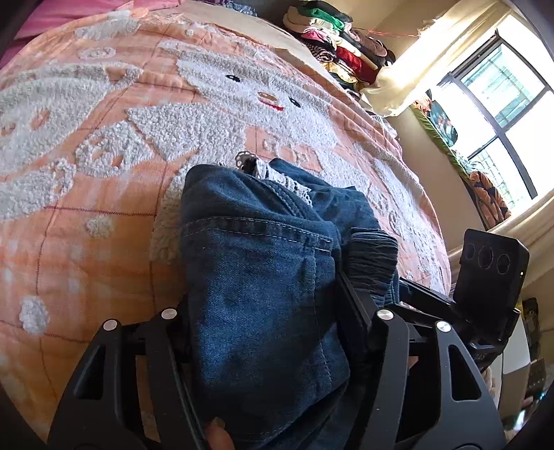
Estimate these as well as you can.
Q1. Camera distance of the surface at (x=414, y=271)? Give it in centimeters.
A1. 26.8 centimeters

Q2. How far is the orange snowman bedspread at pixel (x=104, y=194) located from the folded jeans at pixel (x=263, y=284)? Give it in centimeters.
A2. 11.6 centimeters

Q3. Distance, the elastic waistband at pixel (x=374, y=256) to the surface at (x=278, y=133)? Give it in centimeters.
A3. 18.9 centimeters

